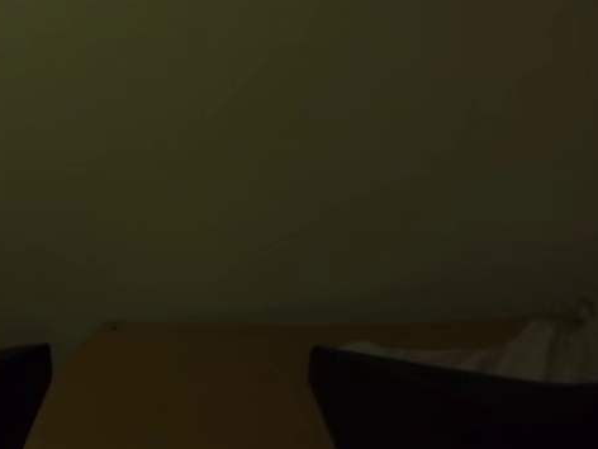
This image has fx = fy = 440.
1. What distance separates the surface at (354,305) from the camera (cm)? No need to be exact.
~59 centimetres
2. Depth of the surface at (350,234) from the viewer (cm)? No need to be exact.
~58 centimetres
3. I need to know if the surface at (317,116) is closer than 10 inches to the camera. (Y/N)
N
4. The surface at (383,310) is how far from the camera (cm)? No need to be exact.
~60 centimetres
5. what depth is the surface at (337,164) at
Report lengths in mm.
~565 millimetres
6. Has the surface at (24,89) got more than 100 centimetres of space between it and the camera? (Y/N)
N
